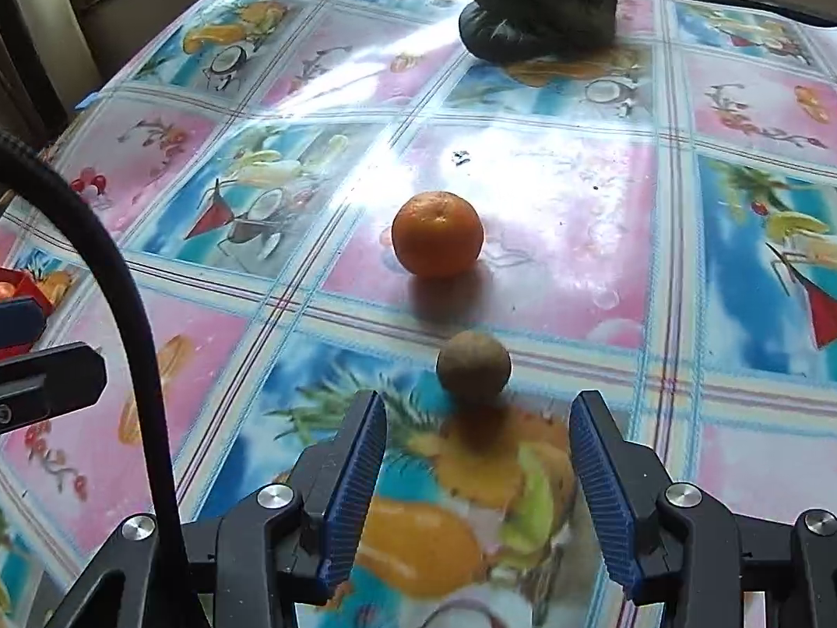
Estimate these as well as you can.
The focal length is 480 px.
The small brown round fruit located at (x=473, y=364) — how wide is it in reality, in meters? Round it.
0.02 meters.

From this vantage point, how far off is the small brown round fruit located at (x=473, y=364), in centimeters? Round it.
14 centimeters.

